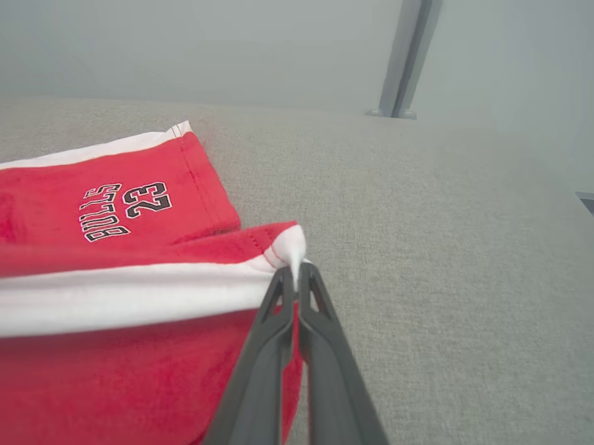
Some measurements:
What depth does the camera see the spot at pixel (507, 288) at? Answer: about 20.0 centimetres
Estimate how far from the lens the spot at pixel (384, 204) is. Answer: about 25.1 centimetres
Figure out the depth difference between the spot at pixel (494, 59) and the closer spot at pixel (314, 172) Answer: about 29.9 centimetres
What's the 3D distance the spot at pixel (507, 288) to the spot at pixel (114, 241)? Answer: about 26.0 centimetres
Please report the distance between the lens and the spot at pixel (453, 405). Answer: about 14.9 centimetres
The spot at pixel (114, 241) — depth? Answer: about 19.3 centimetres
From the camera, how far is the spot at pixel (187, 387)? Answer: about 13.7 centimetres
